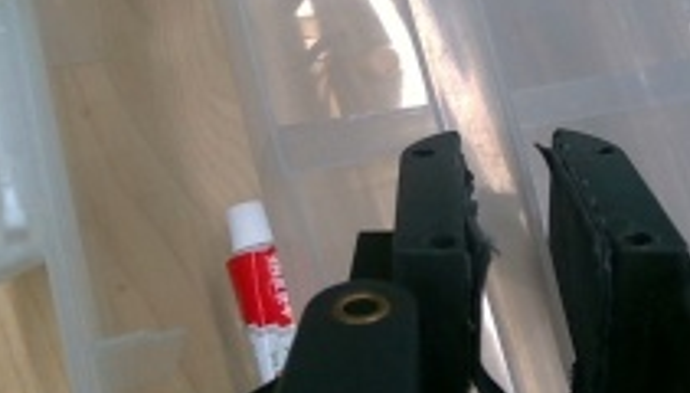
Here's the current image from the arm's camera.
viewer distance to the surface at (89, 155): 10.7 inches.
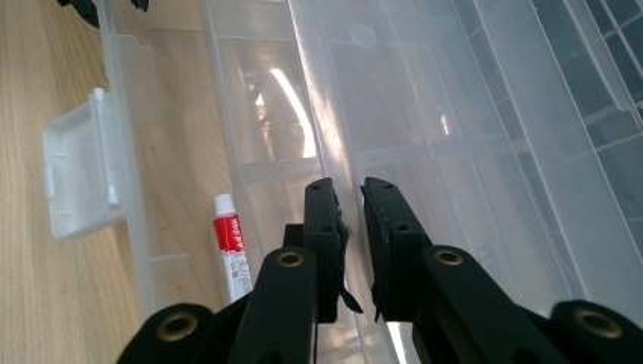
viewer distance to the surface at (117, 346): 8.4 inches.
